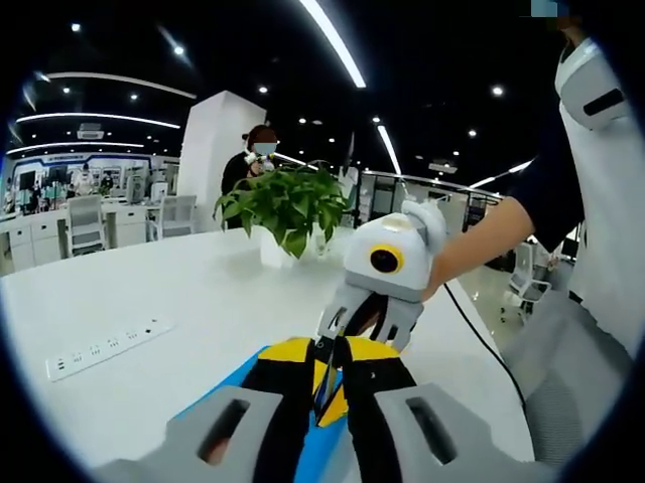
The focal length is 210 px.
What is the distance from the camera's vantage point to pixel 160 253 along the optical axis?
0.590 metres

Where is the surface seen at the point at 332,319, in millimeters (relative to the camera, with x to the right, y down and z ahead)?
(4, 67, 176)

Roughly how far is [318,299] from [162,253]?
1.922 feet

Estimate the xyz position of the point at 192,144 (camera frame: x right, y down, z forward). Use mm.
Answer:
(-2195, -1605, 2715)

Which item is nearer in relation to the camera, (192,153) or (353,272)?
(353,272)

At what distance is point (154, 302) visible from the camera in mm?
319

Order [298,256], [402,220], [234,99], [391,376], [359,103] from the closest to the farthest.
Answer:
1. [391,376]
2. [402,220]
3. [298,256]
4. [234,99]
5. [359,103]

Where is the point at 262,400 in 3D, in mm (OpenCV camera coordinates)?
(-22, 54, 55)

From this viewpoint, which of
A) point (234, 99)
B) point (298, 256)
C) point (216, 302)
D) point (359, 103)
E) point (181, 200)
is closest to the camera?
point (216, 302)

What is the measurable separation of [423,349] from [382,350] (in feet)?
1.007

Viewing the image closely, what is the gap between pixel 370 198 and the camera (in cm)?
533.5

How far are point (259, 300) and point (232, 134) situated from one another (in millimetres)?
3276

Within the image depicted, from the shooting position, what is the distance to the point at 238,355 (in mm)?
259

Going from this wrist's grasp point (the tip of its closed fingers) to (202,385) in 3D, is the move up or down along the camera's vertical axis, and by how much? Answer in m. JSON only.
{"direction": "down", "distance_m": 0.119}

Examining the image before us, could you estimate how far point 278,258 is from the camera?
64.2 centimetres

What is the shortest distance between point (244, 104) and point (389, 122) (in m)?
2.765

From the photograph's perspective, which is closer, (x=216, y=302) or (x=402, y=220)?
(x=402, y=220)

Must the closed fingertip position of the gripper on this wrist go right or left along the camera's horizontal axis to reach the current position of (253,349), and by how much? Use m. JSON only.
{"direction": "left", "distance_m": 0.115}

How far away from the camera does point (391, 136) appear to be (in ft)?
14.028

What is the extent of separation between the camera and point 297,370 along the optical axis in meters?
0.078

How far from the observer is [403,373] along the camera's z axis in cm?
6.5

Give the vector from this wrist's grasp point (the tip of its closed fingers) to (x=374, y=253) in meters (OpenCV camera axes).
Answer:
(0.033, -0.050, 0.046)

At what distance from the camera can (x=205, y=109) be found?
258.6 centimetres

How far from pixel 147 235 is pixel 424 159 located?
598.3 centimetres

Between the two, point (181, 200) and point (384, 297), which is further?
point (181, 200)

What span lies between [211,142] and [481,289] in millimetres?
4914

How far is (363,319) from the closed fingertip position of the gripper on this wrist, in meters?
0.077
